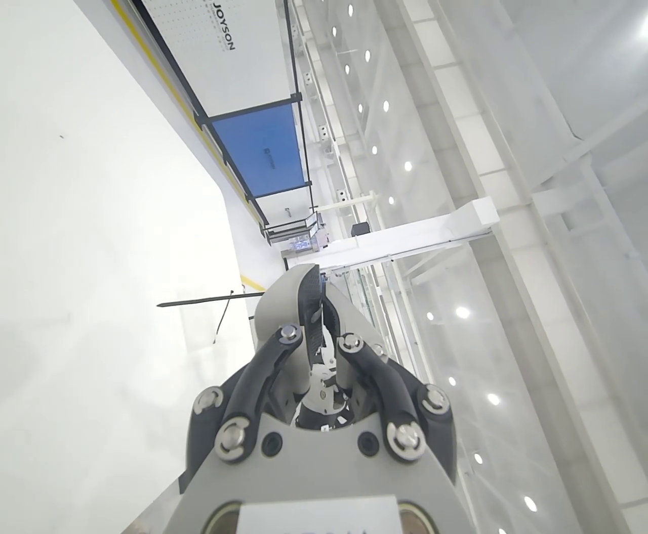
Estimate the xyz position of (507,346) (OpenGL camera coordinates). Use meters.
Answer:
(2.359, -0.959, -2.747)

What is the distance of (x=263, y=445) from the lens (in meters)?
0.06

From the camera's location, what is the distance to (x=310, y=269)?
116mm

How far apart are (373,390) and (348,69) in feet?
21.10

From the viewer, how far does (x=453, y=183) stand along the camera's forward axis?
3.10 meters

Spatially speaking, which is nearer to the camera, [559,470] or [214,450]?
[214,450]

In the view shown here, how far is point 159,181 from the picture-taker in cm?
36.9

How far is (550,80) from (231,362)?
11.563ft

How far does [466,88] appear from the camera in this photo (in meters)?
2.77

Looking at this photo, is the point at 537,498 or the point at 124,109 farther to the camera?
the point at 537,498

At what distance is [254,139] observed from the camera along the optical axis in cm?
202.4

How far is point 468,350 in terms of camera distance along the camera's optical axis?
3299 mm

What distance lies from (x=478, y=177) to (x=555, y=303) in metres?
1.52

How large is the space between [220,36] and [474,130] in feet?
9.24

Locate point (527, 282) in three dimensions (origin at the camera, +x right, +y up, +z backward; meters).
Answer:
(2.195, -0.146, -2.308)

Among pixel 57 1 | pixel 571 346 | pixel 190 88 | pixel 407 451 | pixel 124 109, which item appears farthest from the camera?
pixel 571 346

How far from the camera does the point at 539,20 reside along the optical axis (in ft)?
6.94

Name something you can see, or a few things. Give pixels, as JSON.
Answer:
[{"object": "zip tie", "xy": [186, 302]}]
